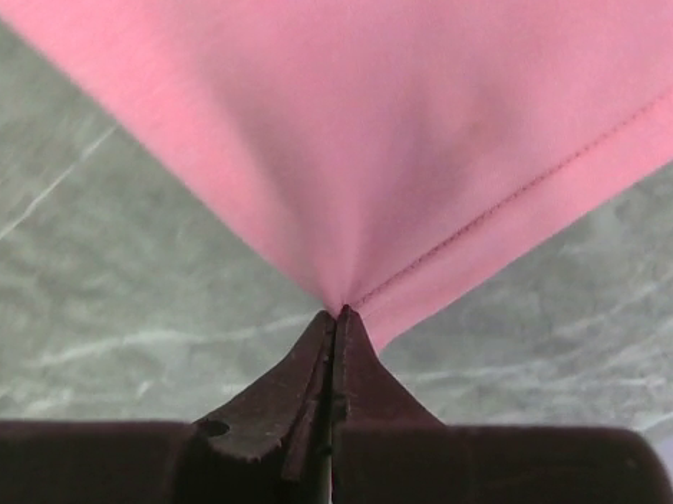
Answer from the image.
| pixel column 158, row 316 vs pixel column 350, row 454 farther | Pixel column 158, row 316 |
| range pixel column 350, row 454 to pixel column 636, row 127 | 14.1 centimetres |
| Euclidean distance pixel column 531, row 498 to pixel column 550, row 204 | 13.8 centimetres |
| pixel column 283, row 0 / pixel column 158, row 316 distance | 9.9 centimetres |
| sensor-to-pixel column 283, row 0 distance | 10.7 centimetres |
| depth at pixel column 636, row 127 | 14.2 centimetres |
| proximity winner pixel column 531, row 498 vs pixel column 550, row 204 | Pixel column 531, row 498 |
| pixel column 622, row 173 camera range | 15.2 centimetres |
